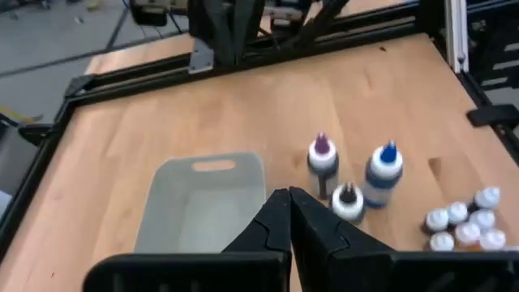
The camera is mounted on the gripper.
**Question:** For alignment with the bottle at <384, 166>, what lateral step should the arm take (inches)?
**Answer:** Right by 4.0 inches.

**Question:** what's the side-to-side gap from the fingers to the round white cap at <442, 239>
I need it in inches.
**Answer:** Right by 6.5 inches.

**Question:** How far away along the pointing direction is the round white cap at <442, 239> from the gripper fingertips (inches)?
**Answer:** 4.3 inches.

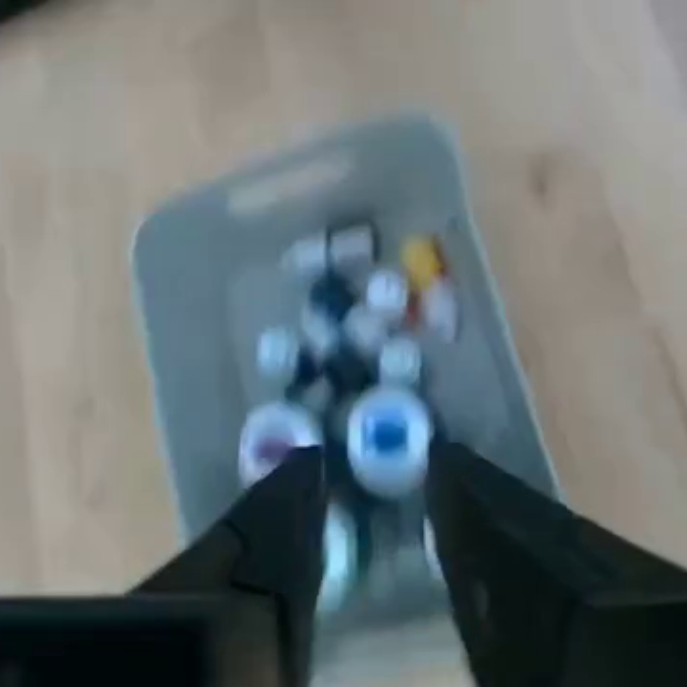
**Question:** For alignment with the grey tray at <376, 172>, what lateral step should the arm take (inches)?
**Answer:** Right by 0.6 inches.

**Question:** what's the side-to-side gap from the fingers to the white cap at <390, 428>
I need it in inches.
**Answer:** Right by 0.5 inches.

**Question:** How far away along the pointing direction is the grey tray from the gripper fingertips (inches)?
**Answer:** 6.7 inches.

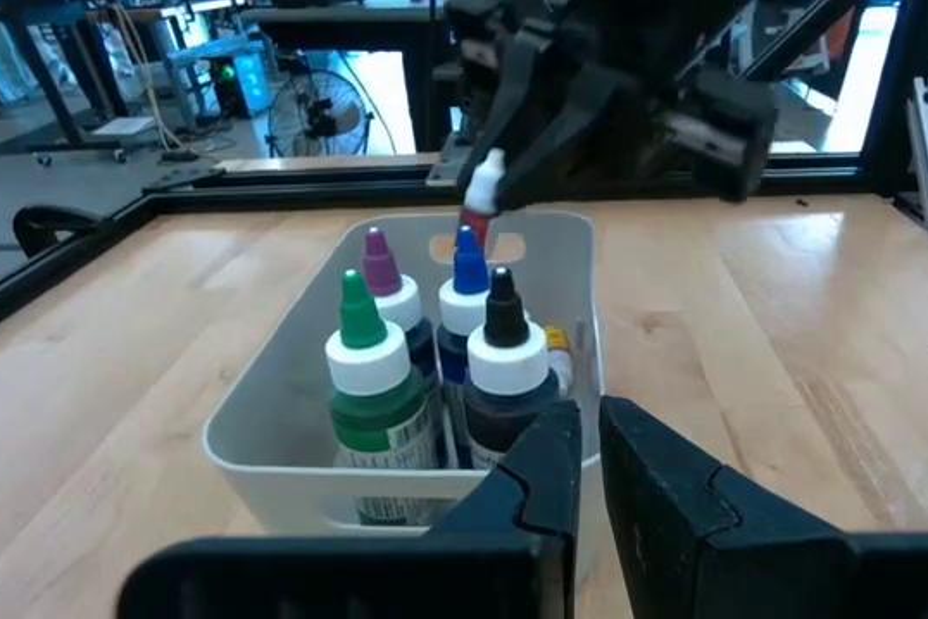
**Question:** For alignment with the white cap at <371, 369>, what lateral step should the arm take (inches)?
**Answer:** Left by 2.5 inches.

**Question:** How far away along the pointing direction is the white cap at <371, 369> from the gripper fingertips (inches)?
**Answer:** 2.8 inches.

